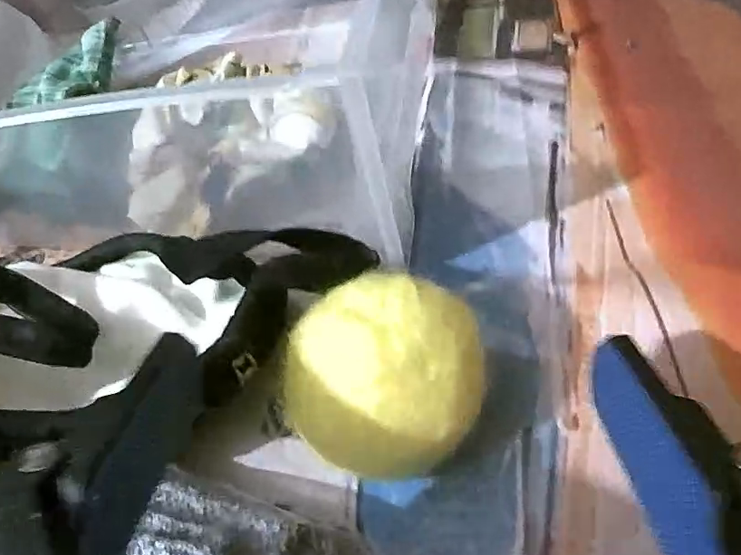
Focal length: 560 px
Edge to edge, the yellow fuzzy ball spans 0.044 meters.
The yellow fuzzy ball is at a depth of 0.111 meters.
